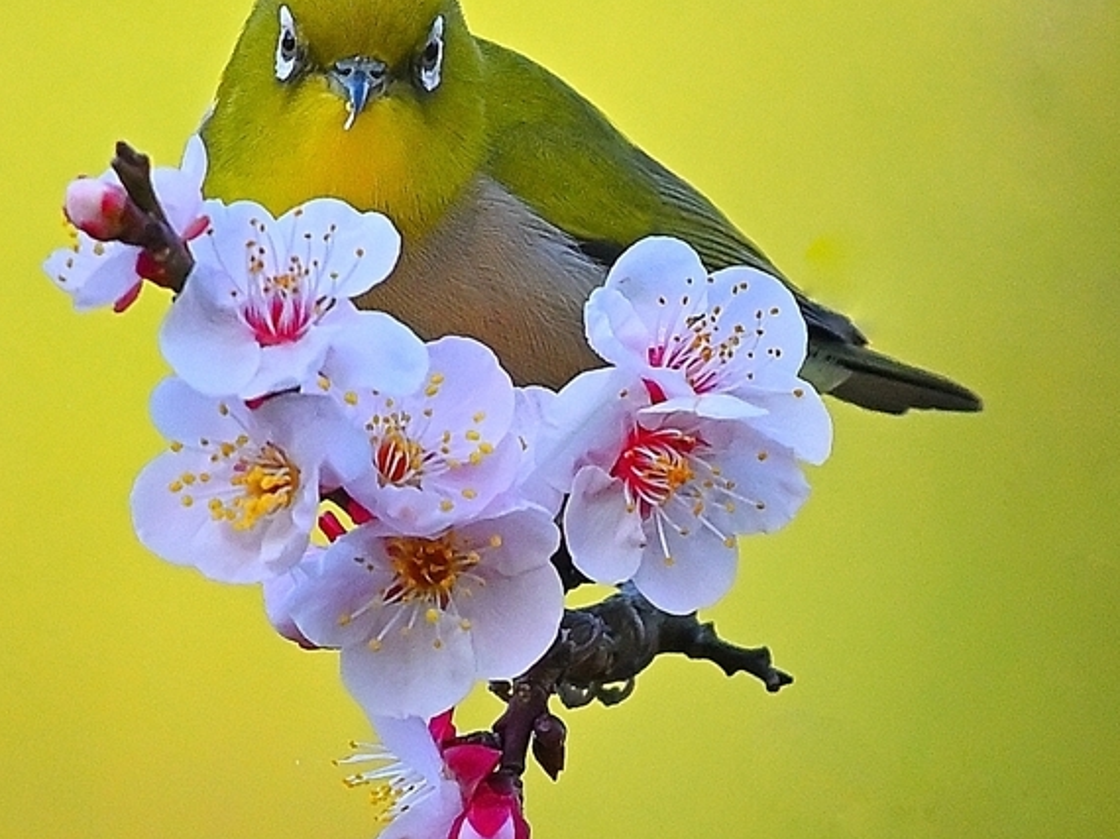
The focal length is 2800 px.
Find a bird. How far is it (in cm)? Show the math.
Pixel: (472, 160)
Endpoints: (250, 14), (979, 407)
Size in pixels = √((979 − 250)² + (407 − 14)²) = 828 px
Real size ≈ 8.2 cm
Distance from the camera = focal length × real size / size in pixels = 2800 × 8.2 / 828 = 27.7 cm
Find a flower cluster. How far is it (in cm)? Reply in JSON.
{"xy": [439, 500], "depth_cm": 20.6}
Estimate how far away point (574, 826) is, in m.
0.362
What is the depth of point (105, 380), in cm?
37.9
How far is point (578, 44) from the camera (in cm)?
37.0
